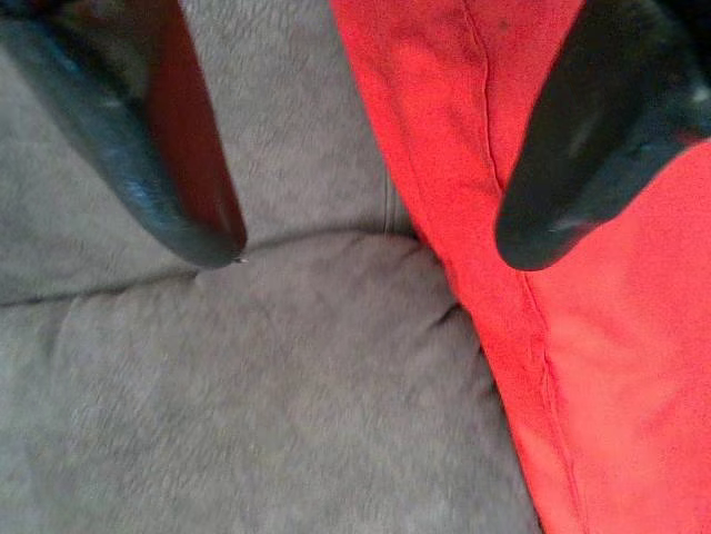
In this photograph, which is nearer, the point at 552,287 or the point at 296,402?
the point at 552,287

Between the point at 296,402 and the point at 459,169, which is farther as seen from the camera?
the point at 296,402

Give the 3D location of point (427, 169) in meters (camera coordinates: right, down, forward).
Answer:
(0.024, -0.033, 0.154)

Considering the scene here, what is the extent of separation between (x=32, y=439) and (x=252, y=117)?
0.676 feet

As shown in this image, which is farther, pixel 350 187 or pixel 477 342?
pixel 350 187

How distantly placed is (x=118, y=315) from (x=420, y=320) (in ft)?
0.547

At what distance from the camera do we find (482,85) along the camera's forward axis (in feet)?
0.413

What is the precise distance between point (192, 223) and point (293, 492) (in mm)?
150

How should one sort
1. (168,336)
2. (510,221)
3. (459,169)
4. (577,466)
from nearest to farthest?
(510,221) → (459,169) → (577,466) → (168,336)

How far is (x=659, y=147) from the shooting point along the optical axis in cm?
5.6

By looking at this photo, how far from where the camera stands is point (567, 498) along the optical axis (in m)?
0.185

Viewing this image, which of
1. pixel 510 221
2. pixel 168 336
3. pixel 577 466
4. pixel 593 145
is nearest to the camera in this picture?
pixel 593 145

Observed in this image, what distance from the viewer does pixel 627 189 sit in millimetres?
63

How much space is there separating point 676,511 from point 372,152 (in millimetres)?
215

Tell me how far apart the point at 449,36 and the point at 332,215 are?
0.444 feet

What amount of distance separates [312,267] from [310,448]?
3.22 inches

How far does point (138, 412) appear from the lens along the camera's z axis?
21.0 centimetres

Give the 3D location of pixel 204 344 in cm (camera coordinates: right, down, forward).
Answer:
(-7.4, 3.8, 21.0)

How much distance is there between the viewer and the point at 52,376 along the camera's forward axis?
9.41 inches

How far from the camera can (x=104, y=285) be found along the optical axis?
0.267 m

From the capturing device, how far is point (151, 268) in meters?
0.262

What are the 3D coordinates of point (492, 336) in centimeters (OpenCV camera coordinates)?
(5.2, 2.8, 17.2)

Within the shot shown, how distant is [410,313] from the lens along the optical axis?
19.4cm
